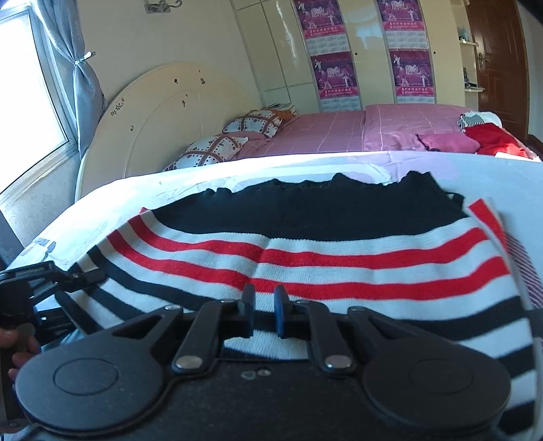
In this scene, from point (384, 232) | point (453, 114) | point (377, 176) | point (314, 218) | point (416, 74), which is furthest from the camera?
point (416, 74)

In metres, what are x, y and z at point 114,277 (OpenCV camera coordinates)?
(-0.158, 0.048, 0.230)

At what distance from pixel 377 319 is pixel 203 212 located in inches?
10.93

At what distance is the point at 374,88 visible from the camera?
194.4cm

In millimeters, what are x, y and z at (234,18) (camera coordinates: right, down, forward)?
(-309, -2126, 1838)

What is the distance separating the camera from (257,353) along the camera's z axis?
0.150 metres

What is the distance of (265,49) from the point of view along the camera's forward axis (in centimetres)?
202.9

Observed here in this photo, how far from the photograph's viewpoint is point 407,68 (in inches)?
66.31

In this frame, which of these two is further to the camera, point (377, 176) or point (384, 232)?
point (377, 176)

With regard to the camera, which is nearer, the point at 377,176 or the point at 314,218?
the point at 314,218

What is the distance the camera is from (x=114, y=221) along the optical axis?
0.431 meters

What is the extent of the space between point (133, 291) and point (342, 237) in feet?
0.684

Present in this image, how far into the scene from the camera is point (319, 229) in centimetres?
23.5

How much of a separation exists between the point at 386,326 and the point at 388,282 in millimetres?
101

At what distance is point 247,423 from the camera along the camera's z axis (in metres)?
0.041

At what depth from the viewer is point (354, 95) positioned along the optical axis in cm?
206.4

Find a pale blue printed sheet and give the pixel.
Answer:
[509, 176]

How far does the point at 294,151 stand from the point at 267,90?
148.3 cm
